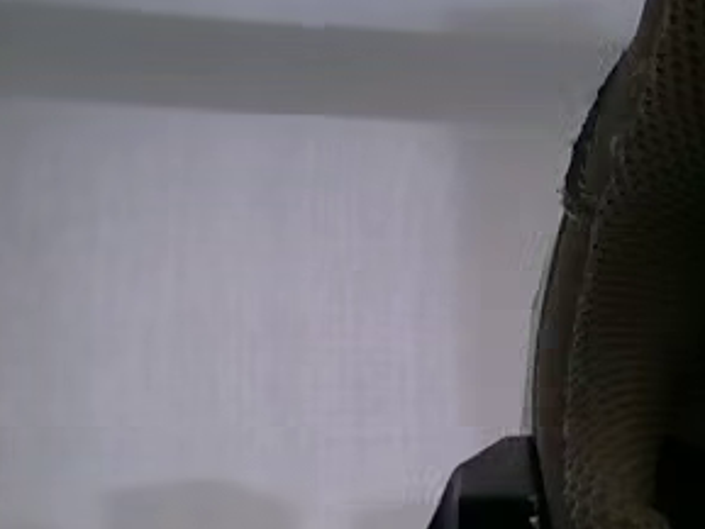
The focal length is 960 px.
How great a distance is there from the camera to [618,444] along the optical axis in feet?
0.228

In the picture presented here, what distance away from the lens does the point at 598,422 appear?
0.070 meters

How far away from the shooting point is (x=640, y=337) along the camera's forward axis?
69 millimetres

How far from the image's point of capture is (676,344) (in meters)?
0.070

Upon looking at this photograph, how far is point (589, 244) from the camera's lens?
0.069 meters

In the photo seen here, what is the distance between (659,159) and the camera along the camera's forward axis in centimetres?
6.6

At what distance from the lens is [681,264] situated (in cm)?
6.8

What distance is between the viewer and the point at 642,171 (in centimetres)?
6.6
